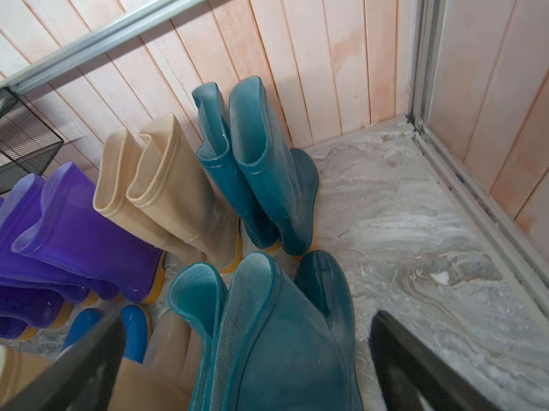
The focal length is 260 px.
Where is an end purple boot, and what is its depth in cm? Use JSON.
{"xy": [74, 238], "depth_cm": 38.1}
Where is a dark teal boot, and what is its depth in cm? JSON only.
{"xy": [280, 170], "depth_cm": 31.2}
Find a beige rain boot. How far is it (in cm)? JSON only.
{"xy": [169, 190], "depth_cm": 34.1}
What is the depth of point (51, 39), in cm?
48.3
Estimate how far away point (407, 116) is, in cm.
58.8
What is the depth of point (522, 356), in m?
0.301
